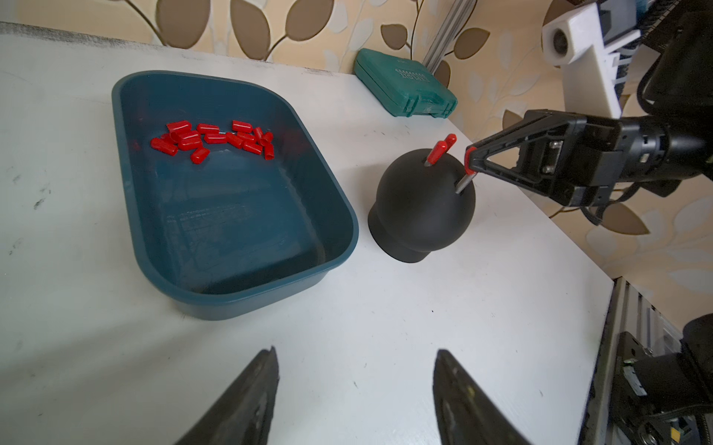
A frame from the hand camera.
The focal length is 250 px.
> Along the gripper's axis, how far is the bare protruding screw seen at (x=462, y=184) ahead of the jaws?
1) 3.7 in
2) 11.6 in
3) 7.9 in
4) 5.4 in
3) 7.9 in
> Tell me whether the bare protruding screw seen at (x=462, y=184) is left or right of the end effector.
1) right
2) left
1) right
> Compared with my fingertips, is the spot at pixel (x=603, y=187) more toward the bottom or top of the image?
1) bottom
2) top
2) top
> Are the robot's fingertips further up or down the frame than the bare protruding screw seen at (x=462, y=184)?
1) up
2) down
2) down
